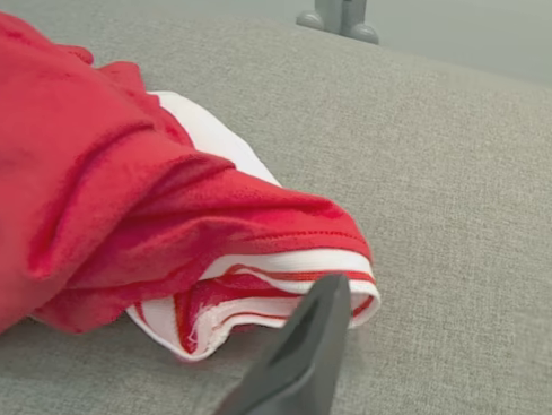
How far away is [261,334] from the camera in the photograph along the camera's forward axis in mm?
216

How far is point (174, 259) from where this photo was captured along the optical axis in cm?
18.6

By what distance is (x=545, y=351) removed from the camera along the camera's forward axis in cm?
20.2

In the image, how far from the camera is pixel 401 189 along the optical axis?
0.28 meters

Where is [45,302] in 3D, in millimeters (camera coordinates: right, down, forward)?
(-62, 27, 174)

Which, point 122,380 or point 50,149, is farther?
point 122,380

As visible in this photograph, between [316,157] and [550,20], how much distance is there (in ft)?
1.63

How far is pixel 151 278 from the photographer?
18.8 cm

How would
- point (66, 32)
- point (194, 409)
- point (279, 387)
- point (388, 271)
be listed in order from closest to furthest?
1. point (279, 387)
2. point (194, 409)
3. point (388, 271)
4. point (66, 32)

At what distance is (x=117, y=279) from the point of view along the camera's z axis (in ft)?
0.60

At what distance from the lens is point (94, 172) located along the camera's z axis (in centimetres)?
17.2

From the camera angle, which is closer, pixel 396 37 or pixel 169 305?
pixel 169 305

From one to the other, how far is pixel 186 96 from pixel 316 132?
0.08m

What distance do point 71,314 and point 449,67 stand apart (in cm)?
31.5

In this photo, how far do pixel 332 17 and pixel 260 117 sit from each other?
0.45 meters

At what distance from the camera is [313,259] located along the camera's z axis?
0.574ft

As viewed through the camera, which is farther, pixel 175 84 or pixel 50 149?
pixel 175 84

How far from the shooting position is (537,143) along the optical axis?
0.32m

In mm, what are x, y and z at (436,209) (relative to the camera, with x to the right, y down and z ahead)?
(77, 0, 263)

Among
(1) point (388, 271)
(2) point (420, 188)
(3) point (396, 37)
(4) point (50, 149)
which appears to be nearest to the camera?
(4) point (50, 149)

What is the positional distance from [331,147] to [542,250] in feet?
0.41

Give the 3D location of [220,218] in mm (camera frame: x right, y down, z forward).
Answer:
(-16, 4, 178)

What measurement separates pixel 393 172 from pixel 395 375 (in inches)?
4.72
